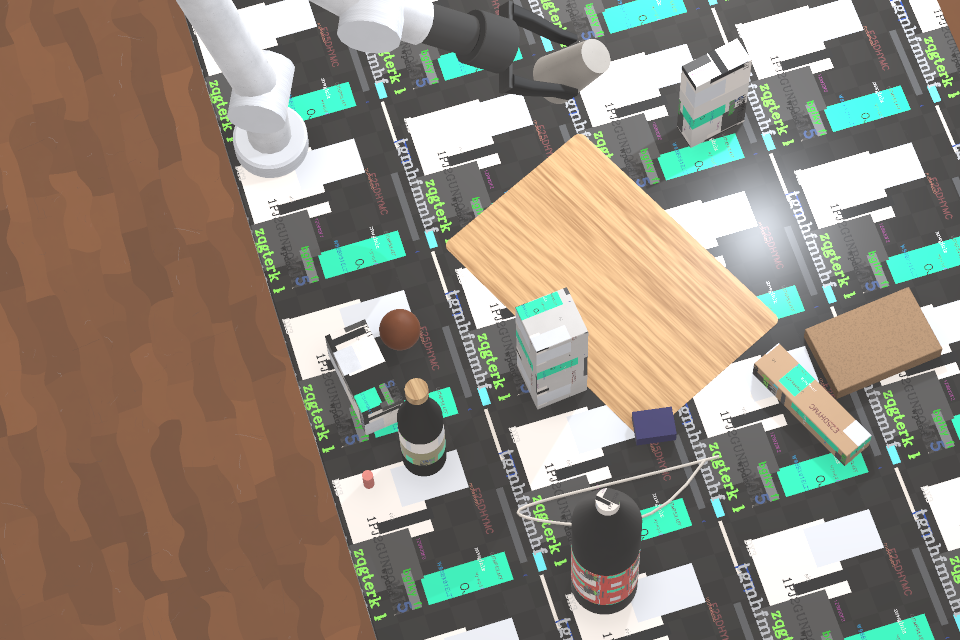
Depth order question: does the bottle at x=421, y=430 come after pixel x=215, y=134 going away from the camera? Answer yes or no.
no
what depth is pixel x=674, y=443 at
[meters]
3.79
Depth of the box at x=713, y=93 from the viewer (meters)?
3.85
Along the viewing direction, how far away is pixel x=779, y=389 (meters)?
3.78
